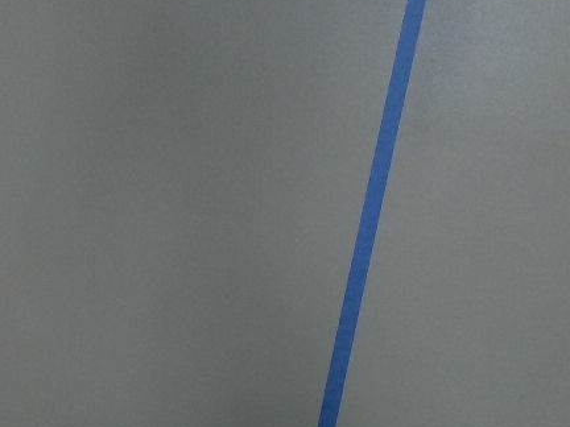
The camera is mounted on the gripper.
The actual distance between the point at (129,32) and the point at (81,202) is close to 9.8cm.
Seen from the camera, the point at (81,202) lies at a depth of 34.9cm.
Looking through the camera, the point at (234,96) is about 34.3cm away.
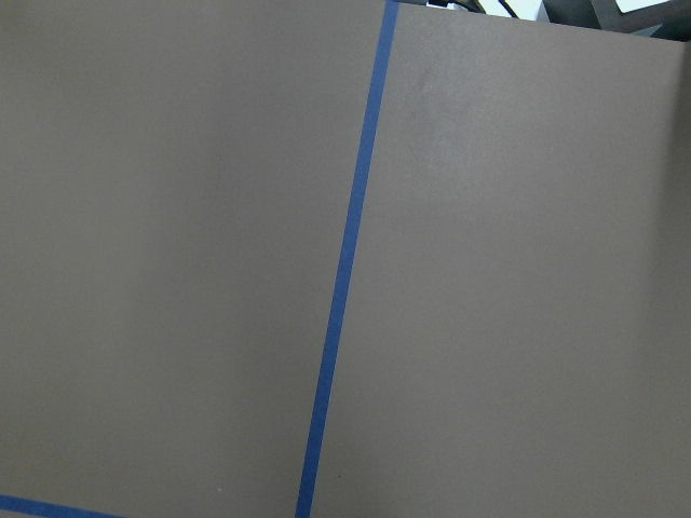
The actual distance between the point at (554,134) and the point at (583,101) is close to 3.3cm.
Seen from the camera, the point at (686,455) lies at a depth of 34.0cm.
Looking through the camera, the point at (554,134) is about 36.2cm away.
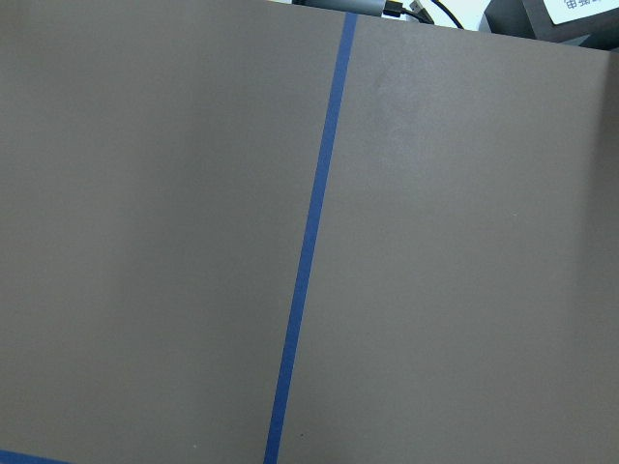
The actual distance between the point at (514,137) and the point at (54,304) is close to 39.6cm.
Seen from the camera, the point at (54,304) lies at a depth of 35.7cm.
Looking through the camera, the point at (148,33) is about 37.8cm away.
